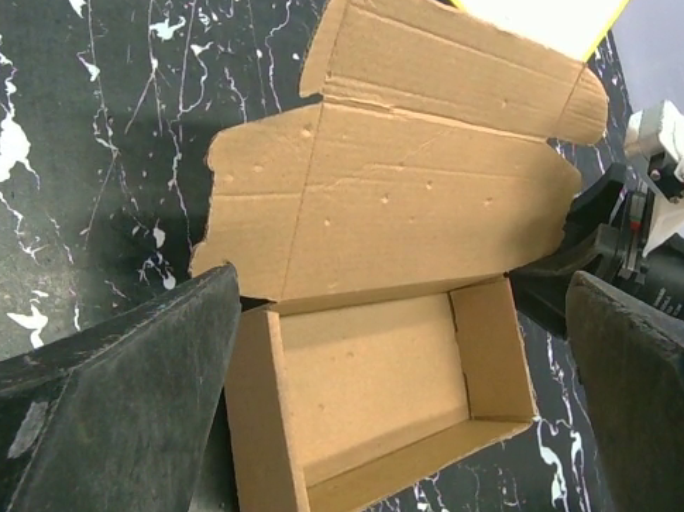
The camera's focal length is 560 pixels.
how much distance between gripper fingers and the box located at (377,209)
Report lengths in meters.
Answer:
The box is 0.110 m away.
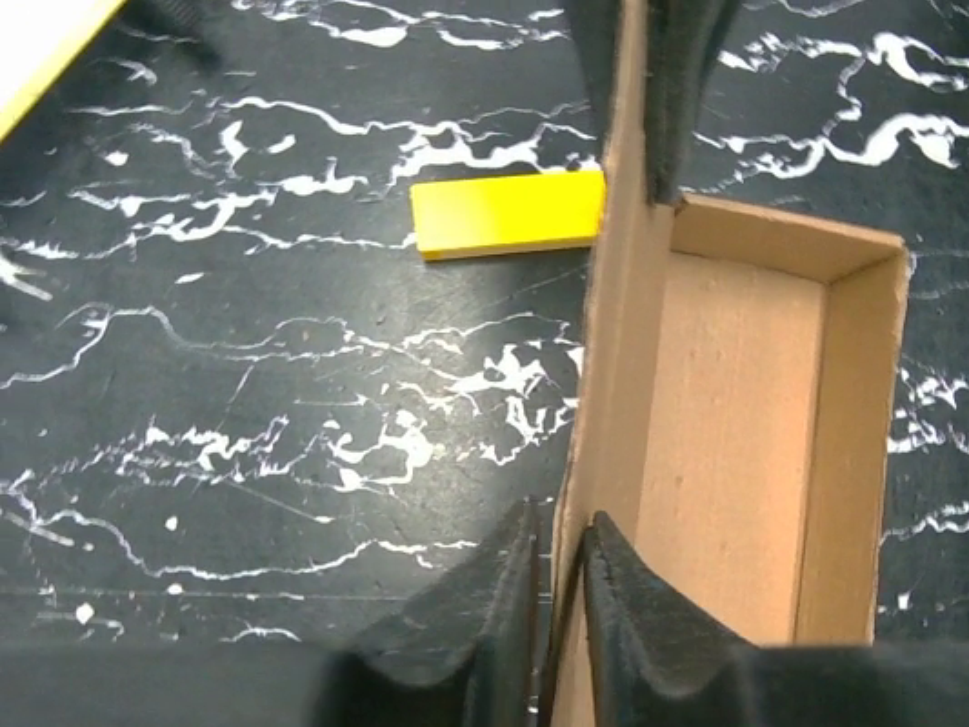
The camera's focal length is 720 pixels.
how much distance between gripper fingers and the cardboard located at (746,322)
Report lengths in meters.
Answer:
The cardboard located at (746,322) is 0.186 m away.
